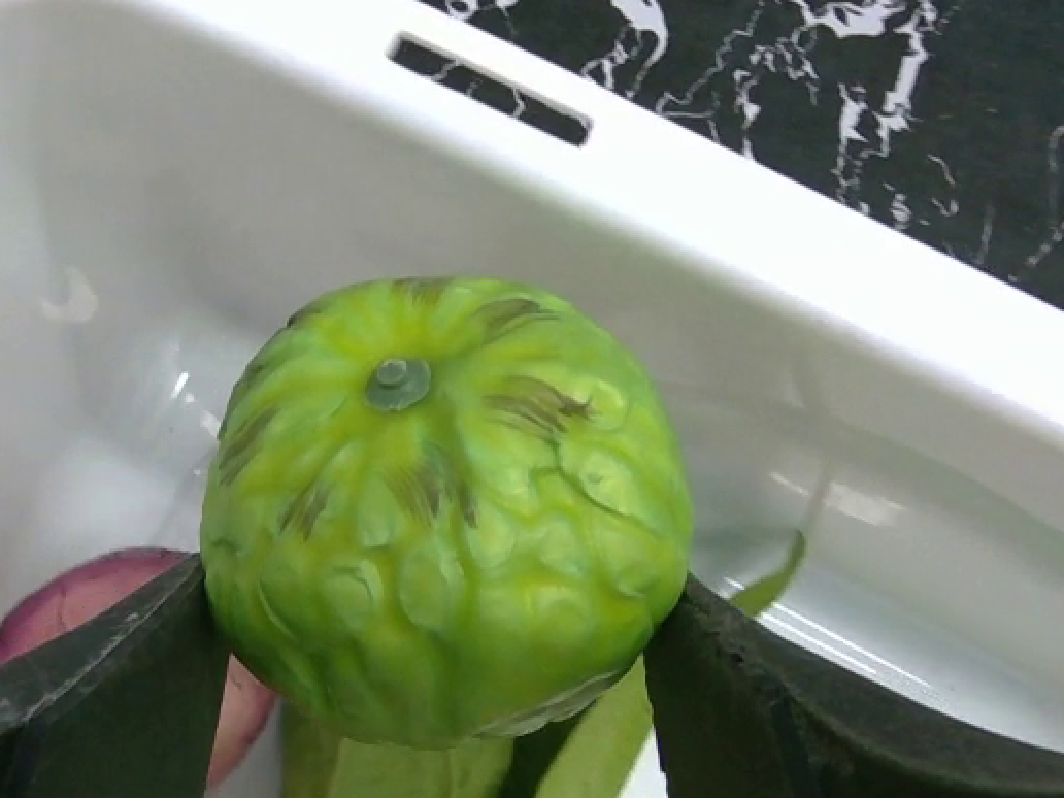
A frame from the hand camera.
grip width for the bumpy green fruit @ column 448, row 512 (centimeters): 6.5
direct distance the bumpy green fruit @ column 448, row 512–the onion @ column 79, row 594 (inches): 5.9
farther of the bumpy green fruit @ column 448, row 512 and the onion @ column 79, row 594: onion
